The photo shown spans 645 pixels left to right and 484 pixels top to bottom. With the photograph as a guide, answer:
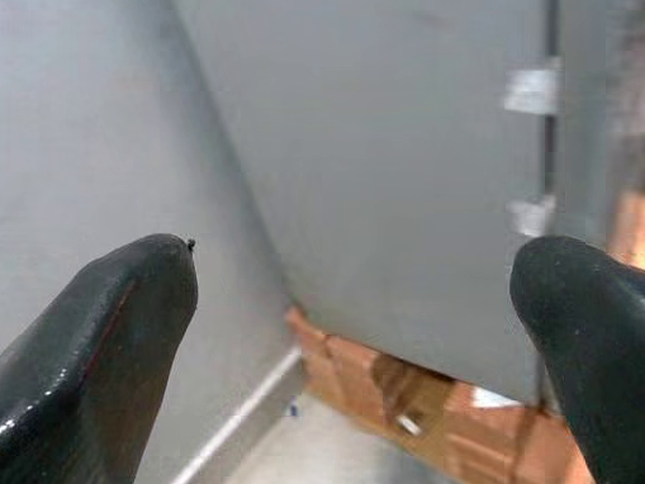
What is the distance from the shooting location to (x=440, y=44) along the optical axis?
40.6 cm

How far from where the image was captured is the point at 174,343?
0.313ft

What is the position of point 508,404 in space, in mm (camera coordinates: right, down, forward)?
(246, 215, 681)

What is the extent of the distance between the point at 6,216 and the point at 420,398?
27.03 inches

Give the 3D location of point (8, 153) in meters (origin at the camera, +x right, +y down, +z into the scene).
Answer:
(-0.335, -0.094, 0.549)

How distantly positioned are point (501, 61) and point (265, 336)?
658mm

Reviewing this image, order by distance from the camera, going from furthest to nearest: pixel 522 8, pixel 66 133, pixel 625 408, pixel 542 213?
1. pixel 66 133
2. pixel 542 213
3. pixel 522 8
4. pixel 625 408

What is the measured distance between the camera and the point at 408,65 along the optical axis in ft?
1.43

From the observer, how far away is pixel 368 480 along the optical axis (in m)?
0.86

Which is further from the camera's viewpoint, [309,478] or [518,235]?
[309,478]

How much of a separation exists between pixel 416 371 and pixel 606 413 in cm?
83.7

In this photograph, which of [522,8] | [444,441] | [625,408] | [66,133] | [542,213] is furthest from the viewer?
[444,441]

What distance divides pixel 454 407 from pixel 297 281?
295mm

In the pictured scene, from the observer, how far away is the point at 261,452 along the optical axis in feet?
3.06

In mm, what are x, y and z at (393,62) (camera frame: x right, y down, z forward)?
(62, -156, 444)

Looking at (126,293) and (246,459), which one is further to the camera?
(246,459)

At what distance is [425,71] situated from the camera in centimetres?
43.0

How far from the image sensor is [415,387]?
897mm

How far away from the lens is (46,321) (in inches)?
2.65

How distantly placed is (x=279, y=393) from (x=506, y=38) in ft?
2.50

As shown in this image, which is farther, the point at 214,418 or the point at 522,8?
the point at 214,418

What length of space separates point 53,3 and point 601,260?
62.3 centimetres

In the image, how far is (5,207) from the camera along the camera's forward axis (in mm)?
561
